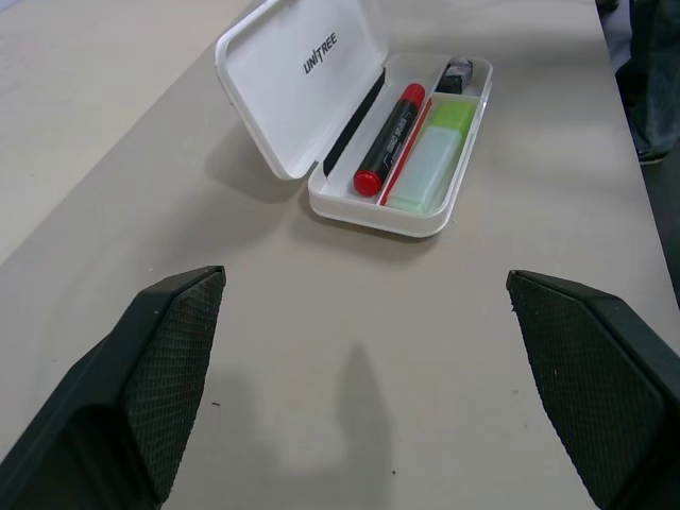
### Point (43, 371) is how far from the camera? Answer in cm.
Approximately 21cm.

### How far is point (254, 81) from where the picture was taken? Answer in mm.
Depth: 199mm.

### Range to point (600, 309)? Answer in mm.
Roughly 73mm.

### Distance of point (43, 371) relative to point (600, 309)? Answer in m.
Around 0.24m.

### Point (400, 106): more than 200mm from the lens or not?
yes

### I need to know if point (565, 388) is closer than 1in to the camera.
no

